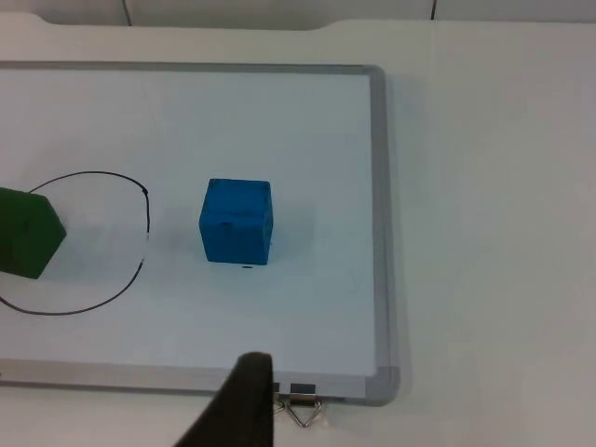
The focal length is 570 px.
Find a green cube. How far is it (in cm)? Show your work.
Pixel: (32, 230)
Endpoints: (33, 194), (33, 277)
Size in the image = 277 − 194 = 83 px
Real size ≈ 6.6 cm
Depth = focal length × real size / size in the image = 570 × 6.6 / 83 = 45.3 cm
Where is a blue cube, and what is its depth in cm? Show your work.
Pixel: (237, 214)
Endpoints: (234, 262), (238, 179)
Size in the image = √((238 − 234)² + (262 − 179)²) = 83 px
Real size ≈ 6.7 cm
Depth = focal length × real size / size in the image = 570 × 6.7 / 83 = 46.0 cm
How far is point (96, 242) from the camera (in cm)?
48.5
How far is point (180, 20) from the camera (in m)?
0.74
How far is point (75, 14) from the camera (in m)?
0.76
